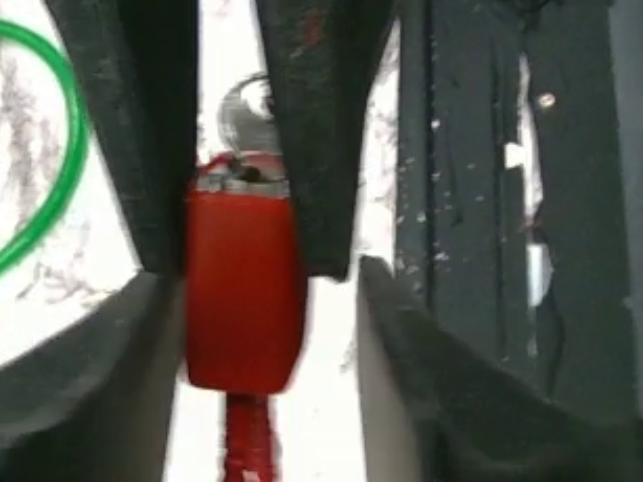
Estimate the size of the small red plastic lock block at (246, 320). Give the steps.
True size ~ 3.0 cm
Opposite edges: (245, 392), (248, 191)
Size in the image = sqrt((248 - 245)**2 + (392 - 191)**2) = 201 px
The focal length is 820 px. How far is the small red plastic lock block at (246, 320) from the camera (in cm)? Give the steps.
Distance from the camera = focal length * true size / size in the image = 820 * 3.0 / 201 = 12.2 cm
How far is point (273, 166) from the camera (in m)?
0.12
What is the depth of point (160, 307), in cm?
12.1
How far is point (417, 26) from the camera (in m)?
0.57
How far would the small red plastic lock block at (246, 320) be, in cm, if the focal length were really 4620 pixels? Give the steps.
Distance from the camera = focal length * true size / size in the image = 4620 * 3.0 / 201 = 69.0 cm
